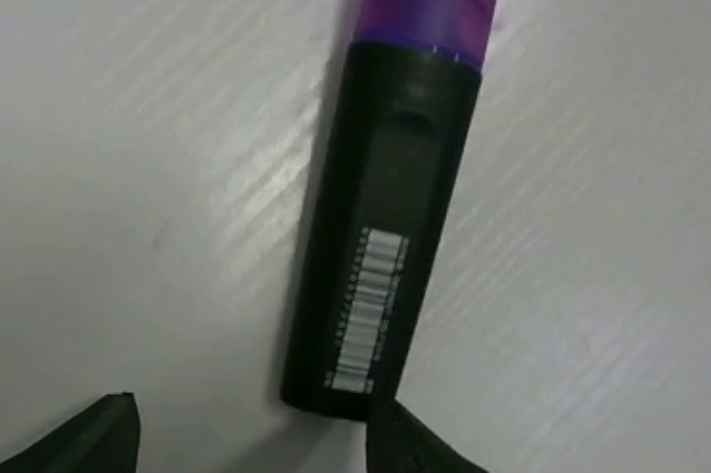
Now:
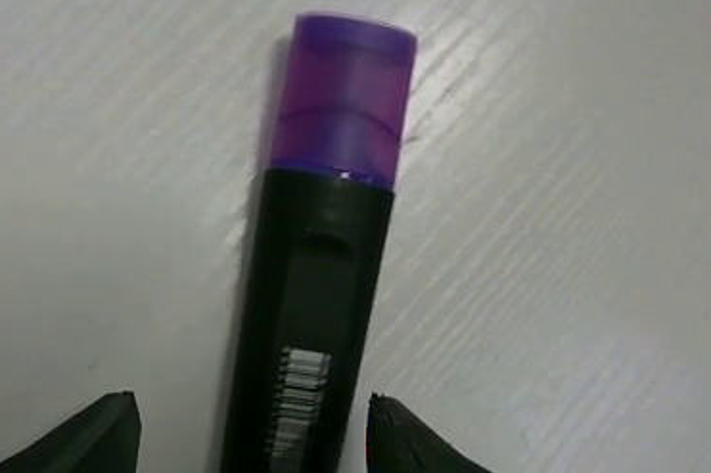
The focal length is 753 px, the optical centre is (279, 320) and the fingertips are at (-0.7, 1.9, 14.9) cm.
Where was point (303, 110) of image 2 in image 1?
out of view
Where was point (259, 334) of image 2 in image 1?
[337, 211]
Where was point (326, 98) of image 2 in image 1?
out of view
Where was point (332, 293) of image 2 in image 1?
[414, 173]
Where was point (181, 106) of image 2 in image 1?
out of view
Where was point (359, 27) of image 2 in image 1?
out of view
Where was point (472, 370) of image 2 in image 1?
[539, 272]
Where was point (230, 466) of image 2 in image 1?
[299, 348]
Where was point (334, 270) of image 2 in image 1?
[417, 149]
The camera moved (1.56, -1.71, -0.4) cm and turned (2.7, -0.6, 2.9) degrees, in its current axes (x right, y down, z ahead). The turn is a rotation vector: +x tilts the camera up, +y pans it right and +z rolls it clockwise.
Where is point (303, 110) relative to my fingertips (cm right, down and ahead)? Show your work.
Same point in image 1: out of view, so can't triangulate
Depth by eye ~ 14.5 cm
Right of the camera = (x - centre x) * depth / focal length = (303 - 279) * 14.5 / 753 = 0.5 cm
Down from the camera = (y - centre y) * depth / focal length = (110 - 320) * 14.5 / 753 = -4.0 cm
From the fingertips = (right, down, depth) - fingertips = (0.5, -4.0, 14.5) - (-0.7, 1.9, 14.9) = (1.2, -5.9, -0.4) cm
Would closing now pinch that exact spot? no
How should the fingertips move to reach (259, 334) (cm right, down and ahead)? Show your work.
Same point in image 1: (337, 211)
Lens distortion: small
Corrected for the turn = (337, 211) rotated by (-2.7, 0.6, -2.9) degrees = (340, 244)
Parallax in y = 244 - 334 = -90 px
Pixels from centre = 244 - 320 = -76 px
Depth = (focal length * move down - pixels from centre * move ahead) / parallax = (753 * (-1.71) - (-76) * (-0.4)) / (-90) = (-1287.63 - 30.4) / (-90) = -1318.03 / (-90) = 14.6 cm
Right of the camera = (x - centre x) * depth / focal length = (259 - 279) * 14.6 / 753 = -0.4 cm
Down from the camera = (y - centre y) * depth / focal length = (334 - 320) * 14.6 / 753 = 0.3 cm
From the fingertips = (right, down, depth) - fingertips = (-0.4, 0.3, 14.6) - (-0.7, 1.9, 14.9) = (0.3, -1.6, -0.3) cm
Would closing now pinch that exact spot? maybe
